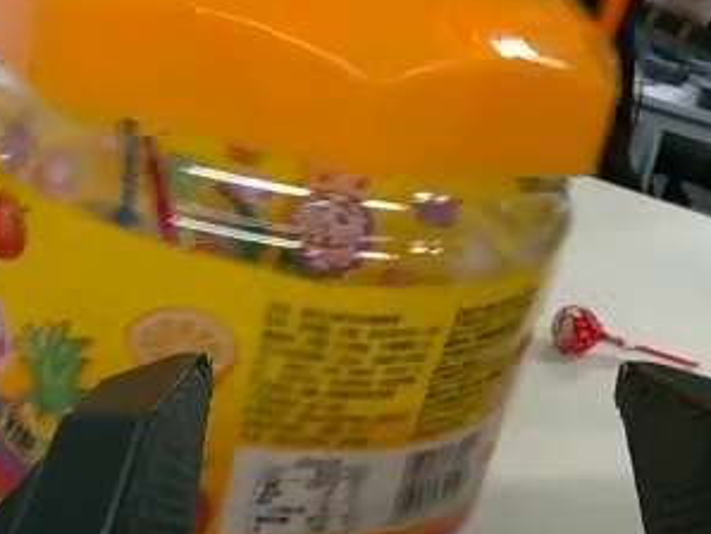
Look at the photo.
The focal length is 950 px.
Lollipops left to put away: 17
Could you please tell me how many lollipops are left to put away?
17 lollipops
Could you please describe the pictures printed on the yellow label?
The yellow label is printed with pictures of fruit, including a pineapple and a slice of orange.
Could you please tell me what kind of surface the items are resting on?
A smooth white tabletop
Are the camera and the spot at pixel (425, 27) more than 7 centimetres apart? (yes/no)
yes
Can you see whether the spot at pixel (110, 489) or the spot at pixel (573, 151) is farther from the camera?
the spot at pixel (573, 151)
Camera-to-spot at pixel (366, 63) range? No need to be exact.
around 15 centimetres
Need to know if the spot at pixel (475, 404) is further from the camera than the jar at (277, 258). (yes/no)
yes
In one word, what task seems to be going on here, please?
Sorting
